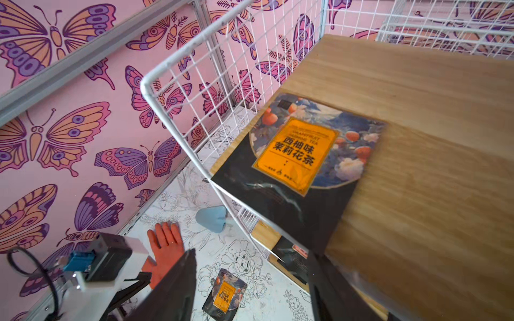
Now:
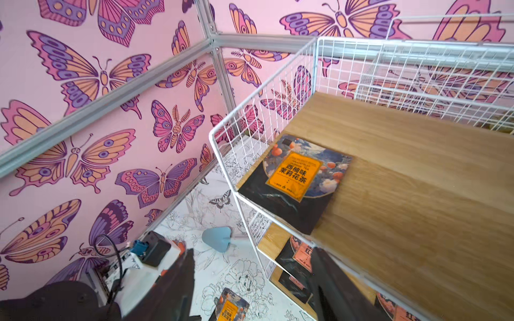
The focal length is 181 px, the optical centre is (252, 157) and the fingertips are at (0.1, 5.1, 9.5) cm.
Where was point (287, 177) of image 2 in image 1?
[285, 157]
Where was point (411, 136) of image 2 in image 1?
[472, 88]
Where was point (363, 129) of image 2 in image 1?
[397, 80]
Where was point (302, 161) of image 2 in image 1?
[307, 131]
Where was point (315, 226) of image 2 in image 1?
[331, 237]
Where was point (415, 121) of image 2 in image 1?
[474, 65]
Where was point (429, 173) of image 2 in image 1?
[508, 143]
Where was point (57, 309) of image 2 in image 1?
out of view
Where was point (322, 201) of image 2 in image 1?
[342, 195]
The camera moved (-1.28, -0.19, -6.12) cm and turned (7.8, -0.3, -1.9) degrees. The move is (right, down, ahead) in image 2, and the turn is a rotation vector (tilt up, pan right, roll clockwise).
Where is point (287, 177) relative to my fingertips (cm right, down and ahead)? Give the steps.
Same point in image 1: (285, 157)
Lens distortion: small
Corrected for the turn = (285, 157) rotated by (-7.8, 0.3, 1.9) degrees = (286, 183)
Disparity in y = 183 - 177 = 6 px, too small to triangulate
Depth by eye ≈ 17.7 cm
Right of the camera ≈ 3.5 cm
Down from the camera ≈ 1.8 cm
From the fingertips = (right, down, depth) - fingertips = (3.5, 1.8, 17.7) - (0.1, 5.1, 9.5) = (3.4, -3.3, 8.2) cm
If I closed now, would that point be between the fingertips? no
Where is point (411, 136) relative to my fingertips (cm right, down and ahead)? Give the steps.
Same point in image 1: (472, 88)
Lens distortion: small
Corrected for the turn = (472, 88) rotated by (-7.8, 0.3, 1.9) degrees = (468, 122)
Disparity in x = 468 - 411 = 57 px
Pixels from centre = 468 - 252 = 216 px
Depth = (focal length * move right - pixels from centre * move ahead) / disparity = (181 * (-1.28) - 216 * (-6.12)) / 57 = (-231.68 - (-1321.92)) / 57 = 1090.24 / 57 = 19.1 cm
Right of the camera ≈ 16.9 cm
Down from the camera ≈ -2.1 cm
From the fingertips = (right, down, depth) - fingertips = (16.9, -2.1, 19.1) - (0.1, 5.1, 9.5) = (16.8, -7.2, 9.6) cm
If I closed now, would that point be between the fingertips? no
